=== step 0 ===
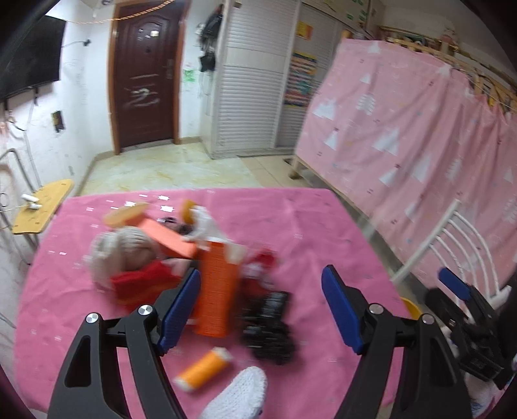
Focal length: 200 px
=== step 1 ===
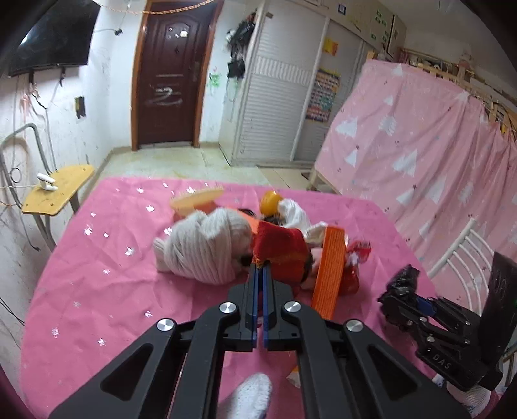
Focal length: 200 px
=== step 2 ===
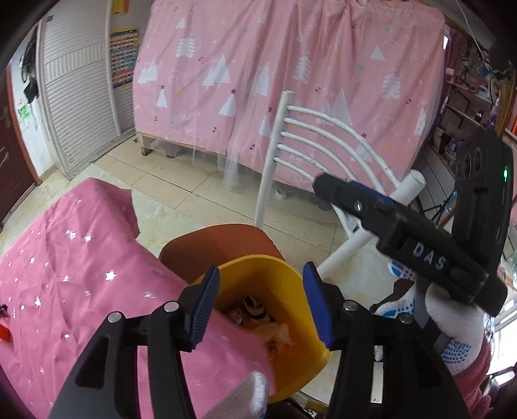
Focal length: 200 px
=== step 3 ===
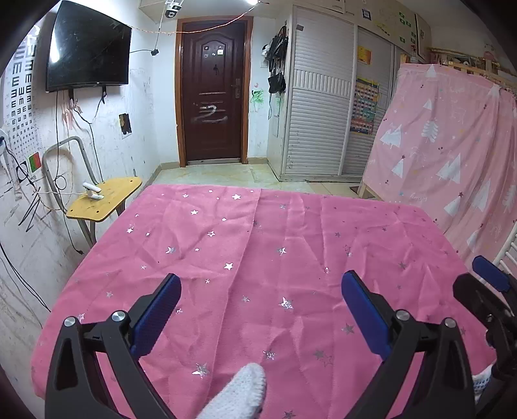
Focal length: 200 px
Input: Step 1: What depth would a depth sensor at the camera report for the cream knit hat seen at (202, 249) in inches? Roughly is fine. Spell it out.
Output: six inches
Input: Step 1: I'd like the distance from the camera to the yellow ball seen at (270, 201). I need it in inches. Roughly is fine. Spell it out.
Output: eleven inches
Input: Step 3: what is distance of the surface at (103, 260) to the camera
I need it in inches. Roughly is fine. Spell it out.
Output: seven inches
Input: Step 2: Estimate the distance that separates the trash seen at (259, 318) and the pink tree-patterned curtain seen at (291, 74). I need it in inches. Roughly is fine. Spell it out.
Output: forty-four inches
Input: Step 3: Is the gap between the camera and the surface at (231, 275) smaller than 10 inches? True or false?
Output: true
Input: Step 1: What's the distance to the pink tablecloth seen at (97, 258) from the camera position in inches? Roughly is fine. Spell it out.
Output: seven inches
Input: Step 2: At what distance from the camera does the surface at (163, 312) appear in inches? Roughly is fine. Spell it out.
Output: three inches
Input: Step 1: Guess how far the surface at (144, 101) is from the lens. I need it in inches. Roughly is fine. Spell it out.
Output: seventy-one inches
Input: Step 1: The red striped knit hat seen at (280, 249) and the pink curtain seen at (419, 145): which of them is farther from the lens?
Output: the pink curtain
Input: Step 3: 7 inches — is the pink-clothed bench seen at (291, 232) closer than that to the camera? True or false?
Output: false
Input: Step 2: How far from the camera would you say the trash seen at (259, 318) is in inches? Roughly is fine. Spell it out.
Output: seventeen inches
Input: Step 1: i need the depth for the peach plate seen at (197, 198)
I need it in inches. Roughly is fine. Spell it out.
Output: ten inches
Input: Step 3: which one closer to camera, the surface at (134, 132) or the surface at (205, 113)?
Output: the surface at (134, 132)
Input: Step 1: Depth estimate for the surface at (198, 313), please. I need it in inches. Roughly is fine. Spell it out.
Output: six inches
